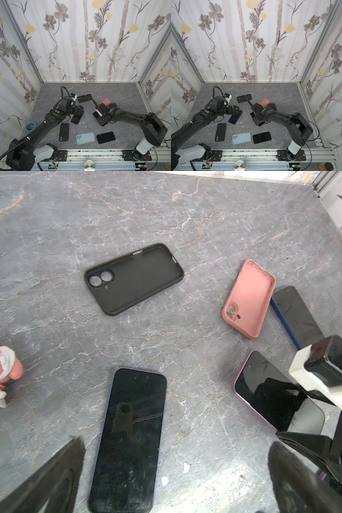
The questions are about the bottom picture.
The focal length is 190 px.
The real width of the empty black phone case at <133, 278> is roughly 8.0 centimetres.
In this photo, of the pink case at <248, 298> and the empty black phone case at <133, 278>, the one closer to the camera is the empty black phone case.
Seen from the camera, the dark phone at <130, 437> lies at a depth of 22.7 centimetres.
